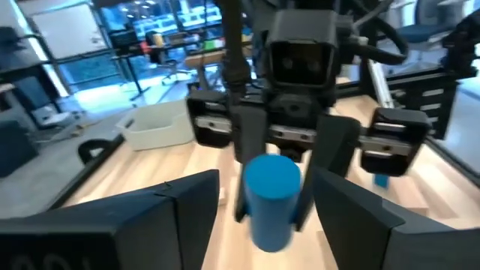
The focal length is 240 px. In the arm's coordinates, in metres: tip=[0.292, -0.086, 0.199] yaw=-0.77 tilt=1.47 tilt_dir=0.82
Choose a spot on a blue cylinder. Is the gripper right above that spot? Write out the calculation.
Blue cylinder: pixel (272, 176)
Going straight down, the gripper lands at: (268, 200)
Error right in the image ≈ 0.004 m
Error up in the image ≈ 0.012 m
Image right, in the arm's axes = (cos(yaw), sin(yaw)) = (cos(-0.77), sin(-0.77)) = (0.718, -0.696)
Image up, in the arm's axes = (-sin(yaw), cos(yaw)) = (0.696, 0.718)
Move = error right × image right + error up × image up = 0.004 × (0.718, -0.696) + 0.012 × (0.696, 0.718) = (0.011, 0.006) m
Target = tip + move = (0.292, -0.086) + (0.011, 0.006) = (0.303, -0.080) m
Distance to move = √(0.011² + 0.006²) = 0.013 m
Lined up (within 0.02 m)? 0.013 < 0.02, so yes
